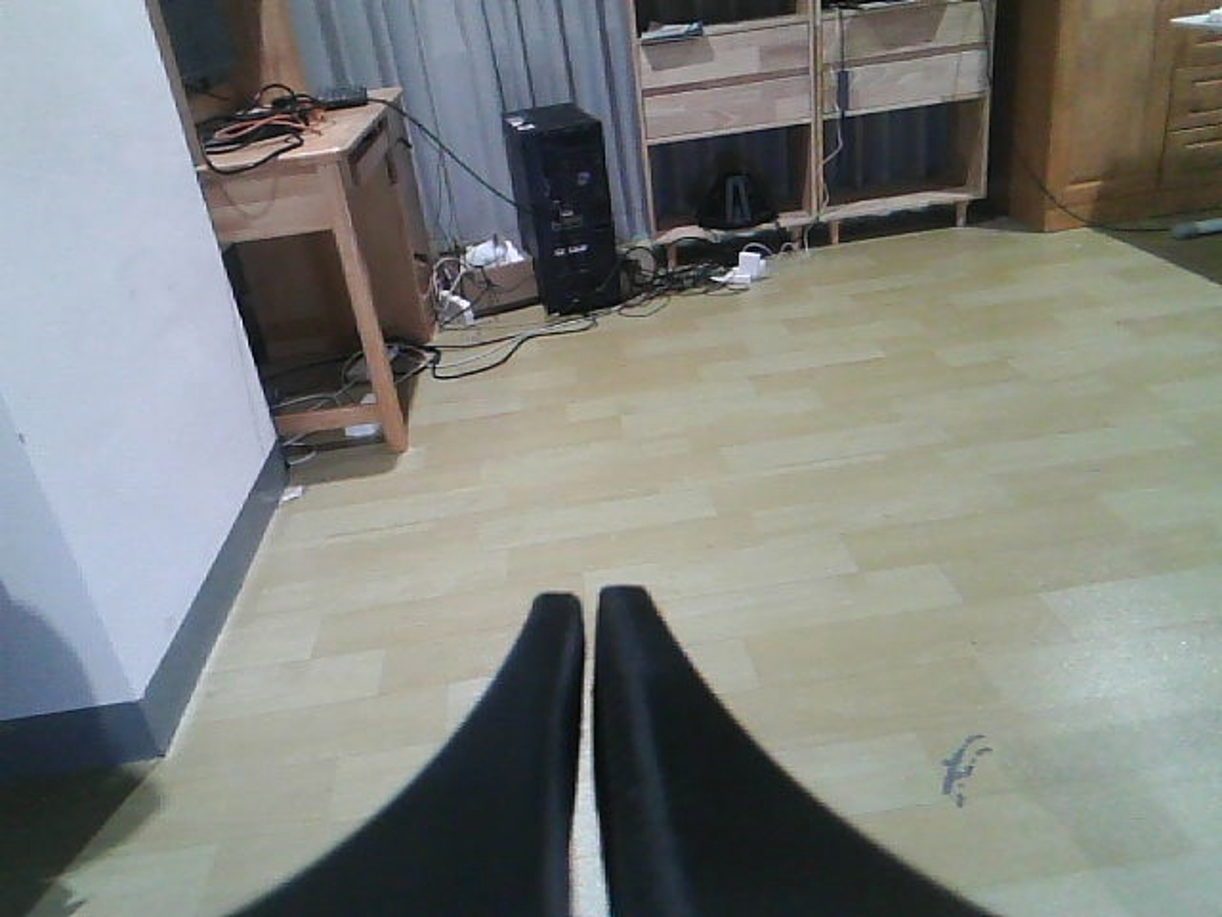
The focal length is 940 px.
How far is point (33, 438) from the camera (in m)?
1.239
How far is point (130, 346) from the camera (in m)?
1.538
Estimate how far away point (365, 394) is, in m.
2.142
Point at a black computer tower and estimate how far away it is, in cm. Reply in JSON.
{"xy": [554, 142], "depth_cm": 254.2}
